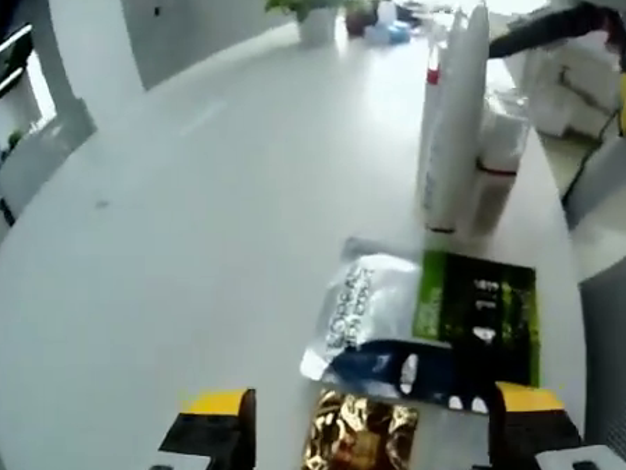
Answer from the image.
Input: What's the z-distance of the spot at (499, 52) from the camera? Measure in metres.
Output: Around 0.193 metres.
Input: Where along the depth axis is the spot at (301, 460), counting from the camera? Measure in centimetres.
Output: Its depth is about 13.7 centimetres.
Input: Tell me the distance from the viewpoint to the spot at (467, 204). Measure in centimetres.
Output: Depth: 17.6 centimetres.
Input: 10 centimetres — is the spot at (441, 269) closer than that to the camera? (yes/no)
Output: No.
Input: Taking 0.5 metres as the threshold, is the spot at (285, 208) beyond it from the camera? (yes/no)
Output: No.
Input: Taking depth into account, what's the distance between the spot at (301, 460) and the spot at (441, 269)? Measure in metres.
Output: About 0.164 metres apart.
